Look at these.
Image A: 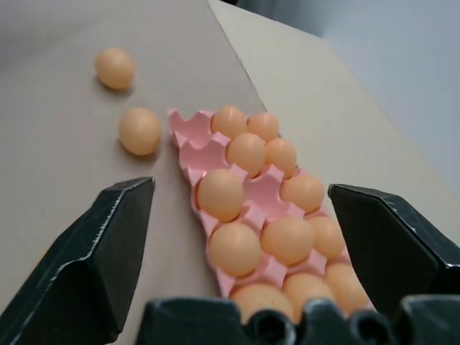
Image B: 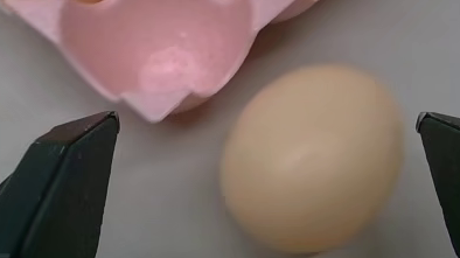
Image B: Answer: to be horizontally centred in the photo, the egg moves left.
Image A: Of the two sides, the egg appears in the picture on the left.
